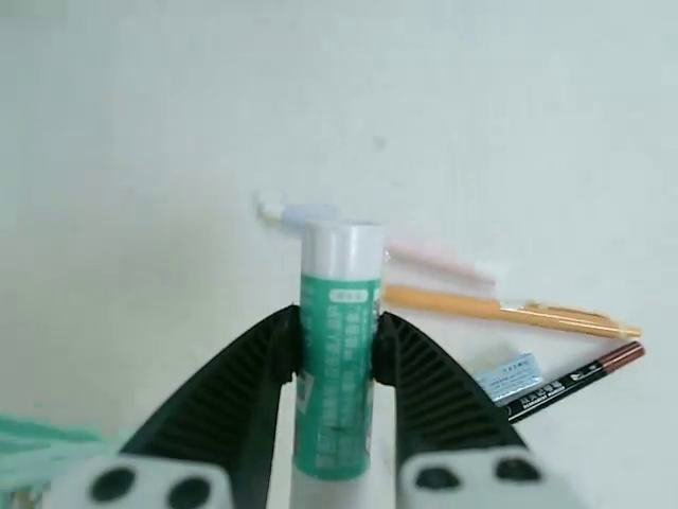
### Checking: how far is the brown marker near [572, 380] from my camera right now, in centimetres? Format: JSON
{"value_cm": 25.9}

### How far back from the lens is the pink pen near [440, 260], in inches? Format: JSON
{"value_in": 11.0}

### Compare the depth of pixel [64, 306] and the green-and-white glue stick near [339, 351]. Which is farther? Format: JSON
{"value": "pixel [64, 306]"}

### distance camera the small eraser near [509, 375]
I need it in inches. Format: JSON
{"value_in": 10.3}

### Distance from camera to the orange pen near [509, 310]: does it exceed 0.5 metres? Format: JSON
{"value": false}

